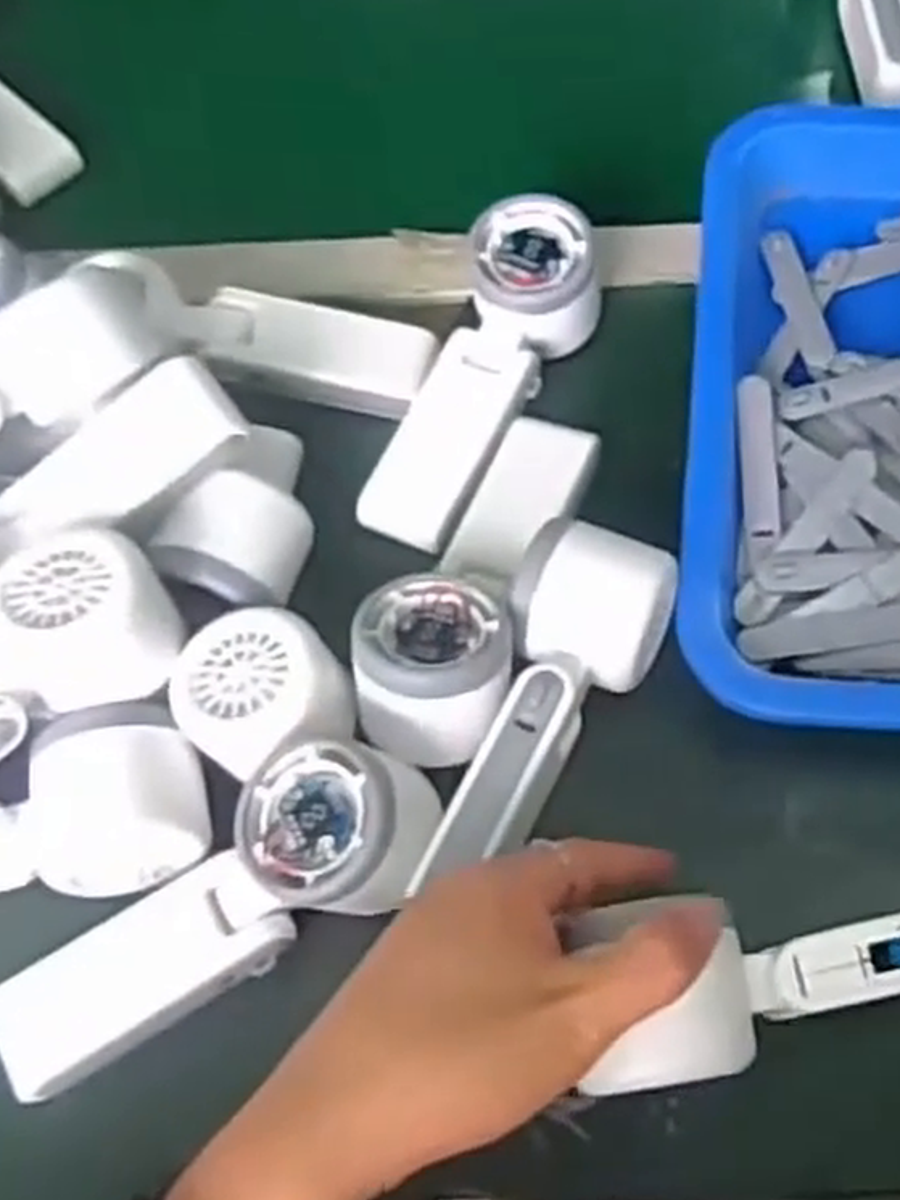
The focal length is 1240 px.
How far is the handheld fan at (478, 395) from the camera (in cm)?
55.3
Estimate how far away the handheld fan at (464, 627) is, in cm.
49.8
